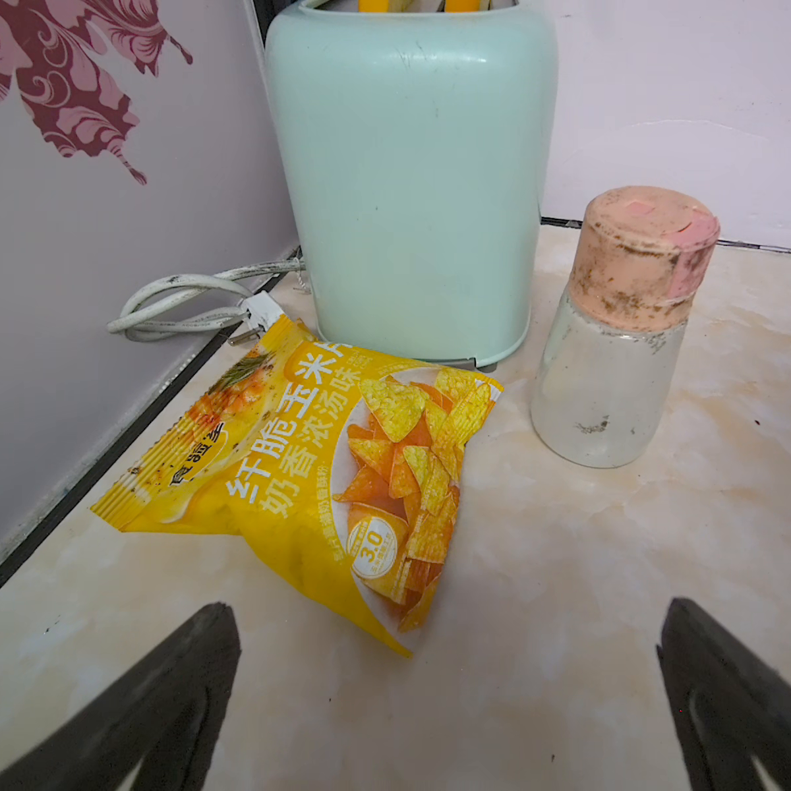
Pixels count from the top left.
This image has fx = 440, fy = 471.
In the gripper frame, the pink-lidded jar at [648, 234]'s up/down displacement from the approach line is 0.060 m up.
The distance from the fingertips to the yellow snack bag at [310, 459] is 0.097 m.
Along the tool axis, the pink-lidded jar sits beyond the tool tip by 0.096 m.
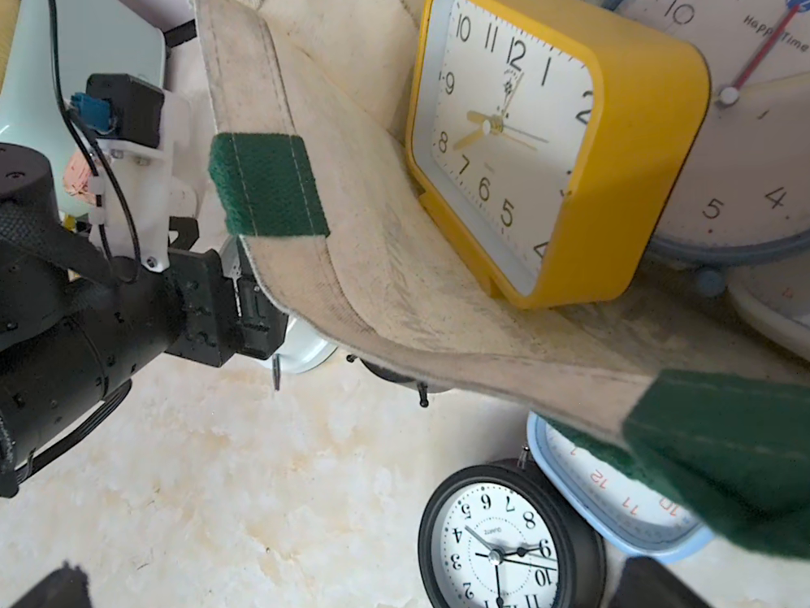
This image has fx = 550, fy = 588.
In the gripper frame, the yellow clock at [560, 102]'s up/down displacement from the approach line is 0.055 m up.
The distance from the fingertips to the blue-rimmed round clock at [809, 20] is 0.254 m.
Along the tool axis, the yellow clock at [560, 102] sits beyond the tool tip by 0.141 m.
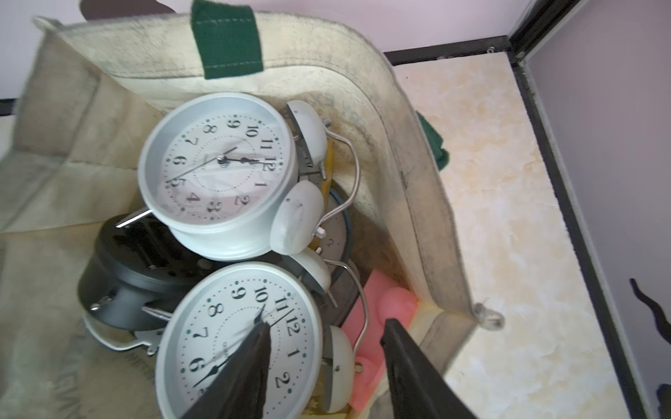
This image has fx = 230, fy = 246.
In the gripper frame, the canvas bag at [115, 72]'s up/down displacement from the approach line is 0.090 m up.
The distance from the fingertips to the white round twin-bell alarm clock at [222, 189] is 0.100 m.
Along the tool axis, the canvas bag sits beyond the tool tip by 0.099 m.
